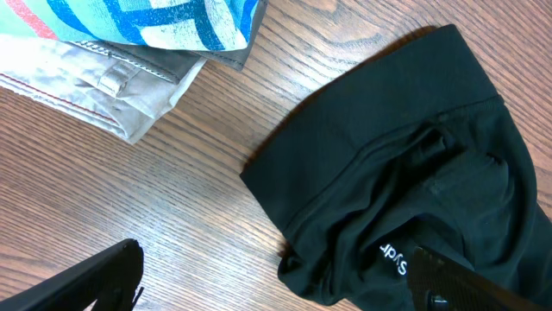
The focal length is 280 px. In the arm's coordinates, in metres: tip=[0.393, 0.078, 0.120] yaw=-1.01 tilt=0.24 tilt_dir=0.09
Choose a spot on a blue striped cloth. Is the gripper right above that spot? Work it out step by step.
Blue striped cloth: at (200, 25)
Where the gripper would land: (258, 163)
Offset right in the image ≈ -0.026 m
Offset up in the image ≈ 0.080 m
Image right, in the arm's axes = (cos(yaw), sin(yaw)) = (cos(-1.01), sin(-1.01)) = (0.532, -0.847)
Image up, in the arm's axes = (-sin(yaw), cos(yaw)) = (0.847, 0.532)
Move = offset right · image right + offset up · image up = -0.026 · (0.532, -0.847) + 0.080 · (0.847, 0.532) = (0.054, 0.065) m
Target = tip + move = (0.393, 0.078) + (0.054, 0.065) = (0.447, 0.143) m
Distance to move = √(0.054² + 0.065²) = 0.085 m
Lined up (within 0.02 m)? 0.085 ≥ 0.02, so no
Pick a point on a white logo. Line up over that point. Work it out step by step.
White logo: at (390, 253)
Where the gripper would land: (258, 163)
Offset right in the image ≈ 0.094 m
Offset up in the image ≈ -0.061 m
Image right, in the arm's axes = (cos(yaw), sin(yaw)) = (cos(-1.01), sin(-1.01)) = (0.532, -0.847)
Image up, in the arm's axes = (-sin(yaw), cos(yaw)) = (0.847, 0.532)
Move = offset right · image right + offset up · image up = 0.094 · (0.532, -0.847) + (-0.061) · (0.847, 0.532) = (-0.002, -0.112) m
Target = tip + move = (0.393, 0.078) + (-0.002, -0.112) = (0.391, -0.034) m
Distance to move = √((-0.002)² + (-0.112)²) = 0.112 m
Already lined up (within 0.02 m)? 0.112 ≥ 0.02, so no
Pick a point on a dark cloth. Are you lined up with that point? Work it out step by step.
Dark cloth: at (393, 171)
Where the gripper would land: (258, 163)
Offset right in the image ≈ 0.103 m
Offset up in the image ≈ -0.006 m
Image right, in the arm's axes = (cos(yaw), sin(yaw)) = (cos(-1.01), sin(-1.01)) = (0.532, -0.847)
Image up, in the arm's axes = (-sin(yaw), cos(yaw)) = (0.847, 0.532)
Move = offset right · image right + offset up · image up = 0.103 · (0.532, -0.847) + (-0.006) · (0.847, 0.532) = (0.050, -0.090) m
Target = tip + move = (0.393, 0.078) + (0.050, -0.090) = (0.443, -0.012) m
Distance to move = √(0.050² + (-0.090)²) = 0.103 m
Lined up (within 0.02 m)? 0.103 ≥ 0.02, so no
